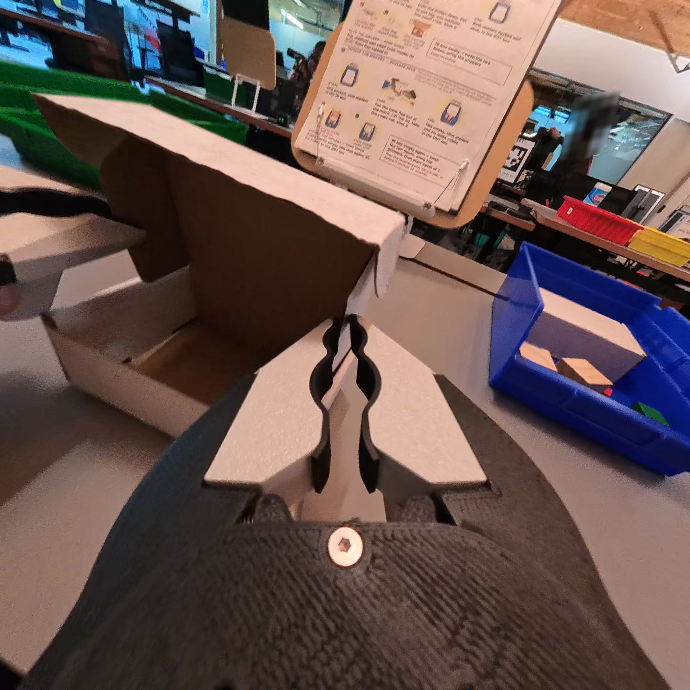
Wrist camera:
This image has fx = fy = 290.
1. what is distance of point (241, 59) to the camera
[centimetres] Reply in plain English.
The distance between the lens and point (241, 59) is 161.7 centimetres.
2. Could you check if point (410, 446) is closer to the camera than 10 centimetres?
Yes
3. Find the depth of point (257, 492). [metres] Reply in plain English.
Point (257, 492) is at a depth of 0.062 metres.
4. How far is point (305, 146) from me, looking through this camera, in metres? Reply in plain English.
In this image, the depth of point (305, 146) is roughly 0.487 metres.
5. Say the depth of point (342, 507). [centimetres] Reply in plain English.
Seen from the camera, point (342, 507) lies at a depth of 17.8 centimetres.
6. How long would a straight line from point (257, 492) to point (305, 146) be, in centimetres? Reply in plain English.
As the crow flies, point (257, 492) to point (305, 146) is 56.2 centimetres.
